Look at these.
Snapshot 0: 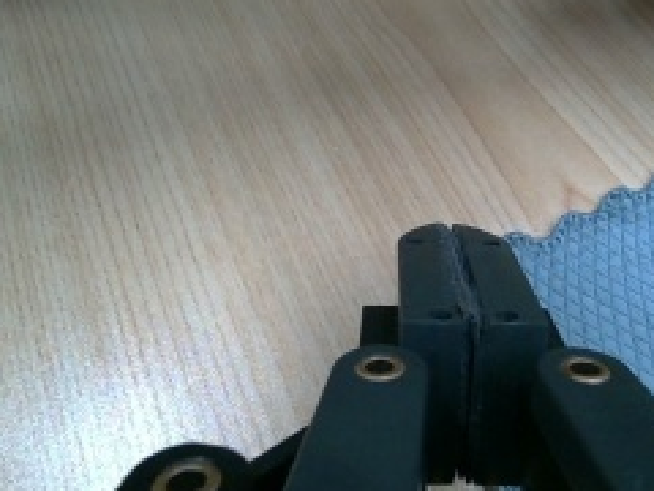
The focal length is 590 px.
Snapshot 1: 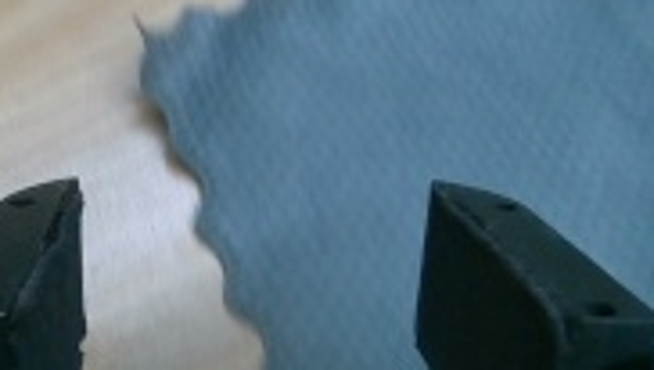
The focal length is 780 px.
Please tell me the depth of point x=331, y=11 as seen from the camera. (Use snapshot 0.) 0.161 meters
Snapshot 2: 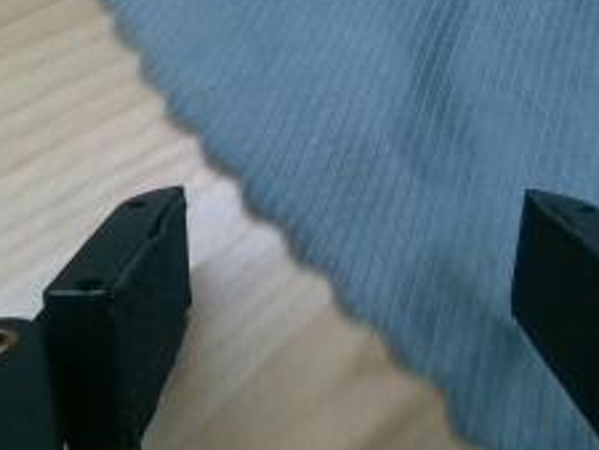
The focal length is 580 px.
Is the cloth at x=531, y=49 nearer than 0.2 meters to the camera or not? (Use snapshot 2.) yes
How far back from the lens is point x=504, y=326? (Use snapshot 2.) 0.107 meters
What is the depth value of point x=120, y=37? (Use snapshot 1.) 0.141 meters
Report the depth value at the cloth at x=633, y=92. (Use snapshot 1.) 0.166 meters
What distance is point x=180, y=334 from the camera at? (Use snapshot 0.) 0.116 meters
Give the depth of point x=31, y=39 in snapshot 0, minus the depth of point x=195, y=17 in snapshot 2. 0.022 meters
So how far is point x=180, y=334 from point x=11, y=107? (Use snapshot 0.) 0.073 meters
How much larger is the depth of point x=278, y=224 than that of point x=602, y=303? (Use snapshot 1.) 0.058 meters
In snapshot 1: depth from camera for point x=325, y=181 0.139 meters
